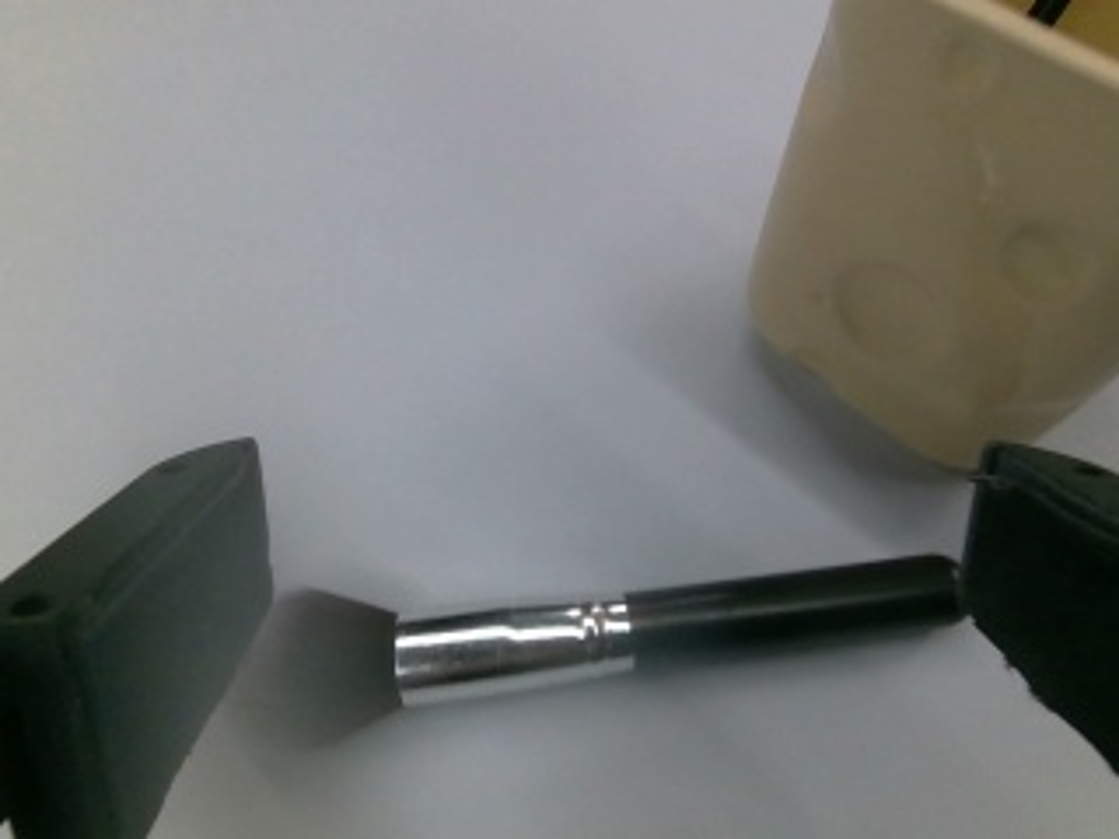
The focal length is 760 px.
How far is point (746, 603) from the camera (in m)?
0.166
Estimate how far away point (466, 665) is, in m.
0.162
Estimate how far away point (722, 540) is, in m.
0.189
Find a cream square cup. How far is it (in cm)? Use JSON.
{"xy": [1033, 190], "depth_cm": 12.2}
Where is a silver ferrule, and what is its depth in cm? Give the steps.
Position in the image: (501, 651)
Edges: (398, 664), (627, 637)
Size in the image = sqrt((627 - 398)^2 + (664 - 637)^2) = 231 px
Actual size: about 4.9 cm
Distance from the camera = focal length * actual size / size in the image = 760 * 4.9 / 231 = 16.1 cm
